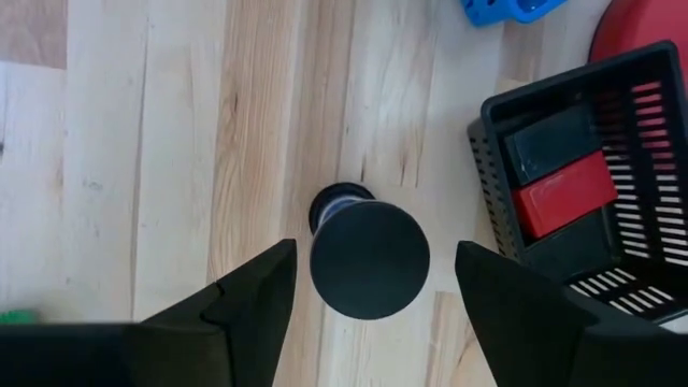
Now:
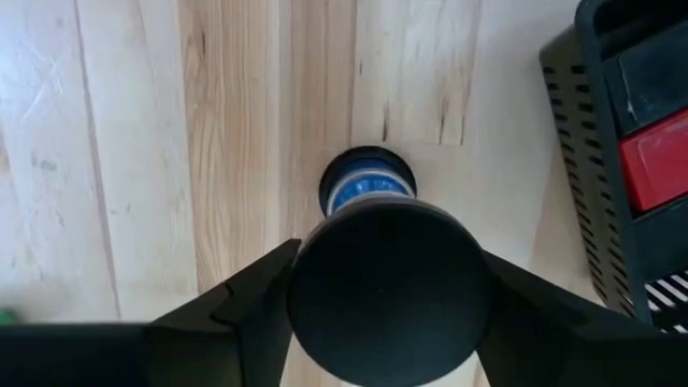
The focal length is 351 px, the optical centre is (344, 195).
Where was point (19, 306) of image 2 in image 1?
[41, 307]
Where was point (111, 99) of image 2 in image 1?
[158, 138]
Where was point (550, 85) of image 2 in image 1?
[474, 150]
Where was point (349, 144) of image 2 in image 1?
[336, 181]
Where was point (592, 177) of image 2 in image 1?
[501, 212]
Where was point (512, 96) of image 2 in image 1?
[450, 155]
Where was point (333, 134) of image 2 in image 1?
[325, 174]
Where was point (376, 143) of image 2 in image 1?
[356, 182]
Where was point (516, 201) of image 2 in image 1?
[454, 230]
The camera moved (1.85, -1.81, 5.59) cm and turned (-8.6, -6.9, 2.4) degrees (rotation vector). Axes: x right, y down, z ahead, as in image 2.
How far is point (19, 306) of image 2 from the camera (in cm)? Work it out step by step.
In image 1: (41, 307)
Lens distortion: small
Without the rotation = (41, 307) rotated by (8.6, 6.9, -2.4) degrees = (120, 254)
Shift in x = 120 - 19 = 101 px
Pixels from centre = 120 - 344 = -224 px
Depth = (focal length * move right - pixels from centre * move ahead) / shift = (351 * 1.85 - (-224) * 5.59) / 101 = (649.35 - (-1252.16)) / 101 = 1901.51 / 101 = 18.8 cm
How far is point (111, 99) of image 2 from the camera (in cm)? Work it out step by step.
In image 1: (158, 138)
Lens distortion: small
Without the rotation = (158, 138) rotated by (8.6, 6.9, -2.4) degrees = (201, 94)
Shift in x = 201 - 111 = 90 px
Pixels from centre = 201 - 344 = -143 px
Depth = (focal length * move right - pixels from centre * move ahead) / shift = (351 * 1.85 - (-143) * 5.59) / 90 = (649.35 - (-799.37)) / 90 = 1448.72 / 90 = 16.1 cm
